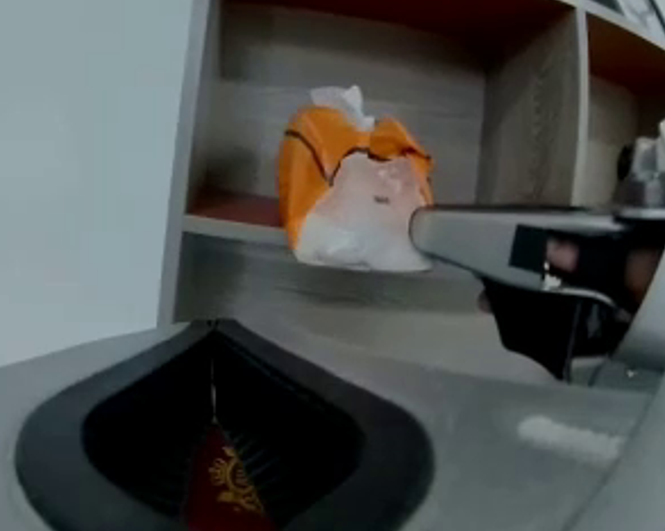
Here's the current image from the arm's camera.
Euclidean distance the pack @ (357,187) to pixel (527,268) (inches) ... 3.6
